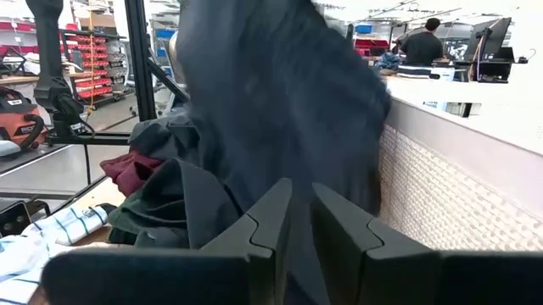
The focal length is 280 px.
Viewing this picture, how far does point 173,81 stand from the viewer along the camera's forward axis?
0.73 m

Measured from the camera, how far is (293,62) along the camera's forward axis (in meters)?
0.16

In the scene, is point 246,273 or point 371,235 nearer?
point 246,273

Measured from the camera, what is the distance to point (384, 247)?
58mm

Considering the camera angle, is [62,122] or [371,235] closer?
[371,235]

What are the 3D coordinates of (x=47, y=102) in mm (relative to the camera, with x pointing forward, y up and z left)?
(706, 133, 574)

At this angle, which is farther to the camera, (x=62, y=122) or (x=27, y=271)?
(x=62, y=122)

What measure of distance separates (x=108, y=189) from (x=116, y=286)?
57.6 cm

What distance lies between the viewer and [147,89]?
2.359 feet

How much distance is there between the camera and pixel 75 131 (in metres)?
0.77

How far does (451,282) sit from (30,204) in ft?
1.71

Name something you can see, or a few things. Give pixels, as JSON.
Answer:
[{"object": "person", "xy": [428, 42]}]

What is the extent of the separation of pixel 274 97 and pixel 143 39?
65.5cm

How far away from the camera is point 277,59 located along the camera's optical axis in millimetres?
161

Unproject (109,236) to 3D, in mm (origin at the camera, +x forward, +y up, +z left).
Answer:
(356, -109, 208)

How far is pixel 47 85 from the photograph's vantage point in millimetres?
696

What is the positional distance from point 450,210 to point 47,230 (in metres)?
0.43

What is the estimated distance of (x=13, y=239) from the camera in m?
0.32
